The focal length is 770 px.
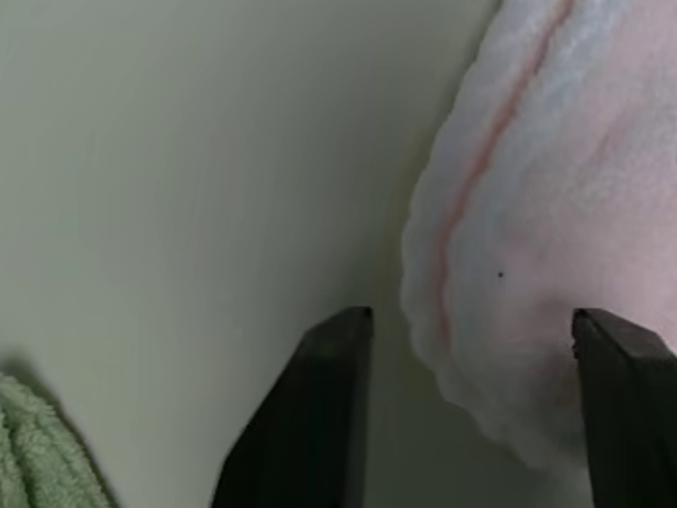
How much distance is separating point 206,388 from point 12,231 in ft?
0.205

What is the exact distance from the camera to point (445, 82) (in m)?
0.155

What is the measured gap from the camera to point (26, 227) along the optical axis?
7.40 inches

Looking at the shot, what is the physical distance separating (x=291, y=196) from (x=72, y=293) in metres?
0.059

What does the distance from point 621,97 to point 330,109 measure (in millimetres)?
59

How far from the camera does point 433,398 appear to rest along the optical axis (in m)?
0.158

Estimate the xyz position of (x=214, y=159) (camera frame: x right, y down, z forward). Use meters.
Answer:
(-0.027, -0.021, 0.172)

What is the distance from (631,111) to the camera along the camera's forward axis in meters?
0.142

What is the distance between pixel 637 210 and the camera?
0.465ft

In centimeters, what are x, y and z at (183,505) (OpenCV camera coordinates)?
(-3.4, 5.6, 17.4)

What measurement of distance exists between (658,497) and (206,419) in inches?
4.45

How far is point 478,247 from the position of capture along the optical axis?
0.151 m

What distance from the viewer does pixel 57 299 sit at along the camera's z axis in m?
0.185

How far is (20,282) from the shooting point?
189 mm

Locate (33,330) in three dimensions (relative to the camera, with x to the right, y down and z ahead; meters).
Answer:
(-0.072, 0.018, 0.187)

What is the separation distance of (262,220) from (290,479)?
0.318 feet

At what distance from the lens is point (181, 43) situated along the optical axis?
175mm
